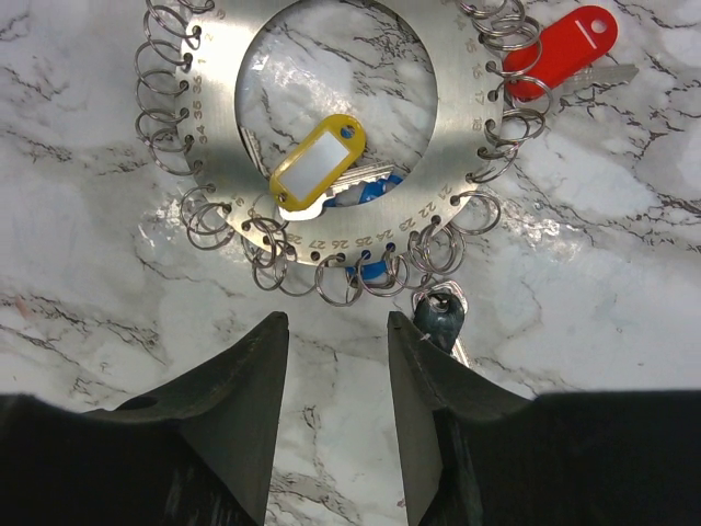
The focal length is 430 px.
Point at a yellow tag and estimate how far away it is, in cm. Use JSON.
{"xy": [334, 145], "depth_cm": 18.2}
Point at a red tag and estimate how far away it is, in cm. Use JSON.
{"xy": [585, 35], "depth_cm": 17.2}
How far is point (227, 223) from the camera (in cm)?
19.5
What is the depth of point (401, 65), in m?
0.18
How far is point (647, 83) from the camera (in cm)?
17.9
